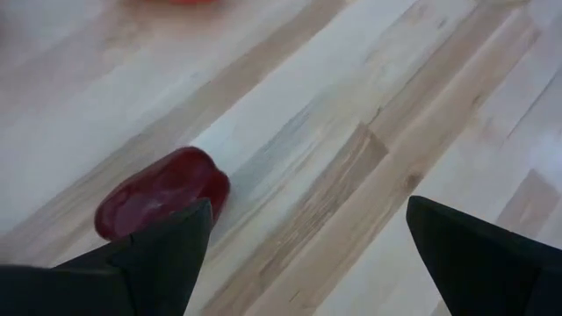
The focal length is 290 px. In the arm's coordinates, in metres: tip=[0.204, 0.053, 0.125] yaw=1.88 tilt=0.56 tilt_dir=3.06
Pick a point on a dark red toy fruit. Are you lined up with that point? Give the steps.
Dark red toy fruit: at (162, 190)
Going straight down, the gripper lands at: (259, 209)
Offset right in the image ≈ -0.068 m
Offset up in the image ≈ 0.012 m
Image right, in the arm's axes = (cos(yaw), sin(yaw)) = (cos(1.88), sin(1.88)) = (-0.304, 0.953)
Image up, in the arm's axes = (-sin(yaw), cos(yaw)) = (-0.953, -0.304)
Move = offset right · image right + offset up · image up = -0.068 · (-0.304, 0.953) + 0.012 · (-0.953, -0.304) = (0.009, -0.068) m
Target = tip + move = (0.204, 0.053) + (0.009, -0.068) = (0.213, -0.015) m
Distance to move = √(0.009² + (-0.068)²) = 0.069 m
Lined up (within 0.02 m)? 0.069 ≥ 0.02, so no
